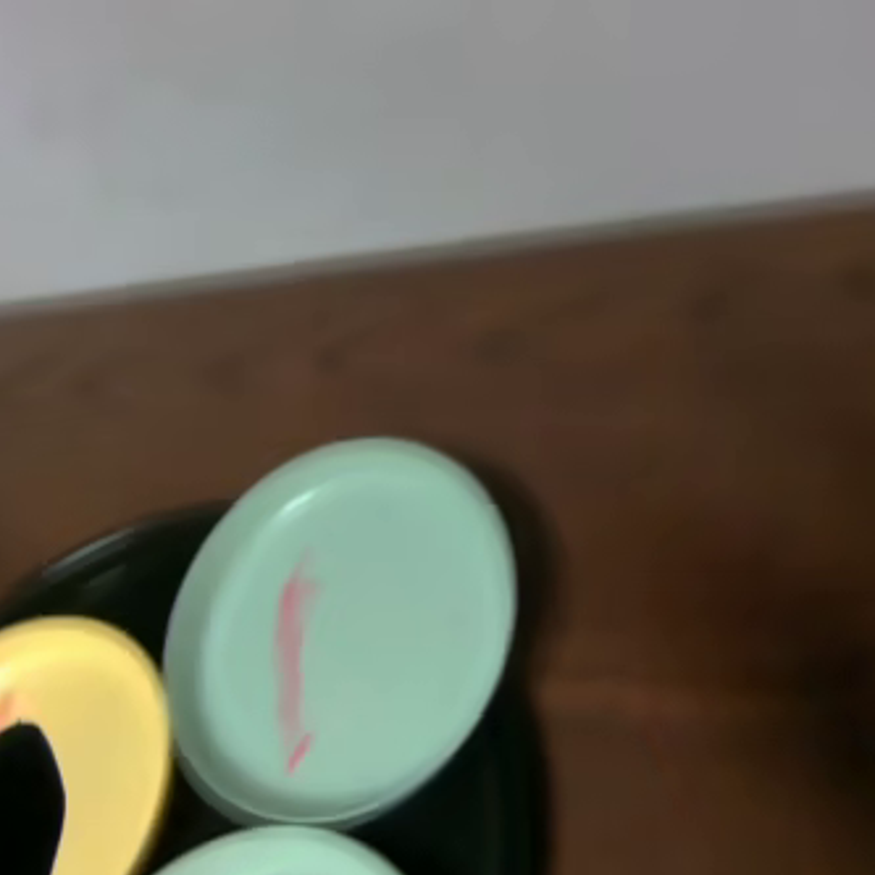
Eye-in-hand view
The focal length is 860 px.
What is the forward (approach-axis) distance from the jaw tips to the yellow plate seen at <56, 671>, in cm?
About 29.6 cm
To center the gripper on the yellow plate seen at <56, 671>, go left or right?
Left
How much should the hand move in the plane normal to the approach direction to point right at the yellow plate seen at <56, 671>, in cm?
Left 21.6 cm, down 21.6 cm
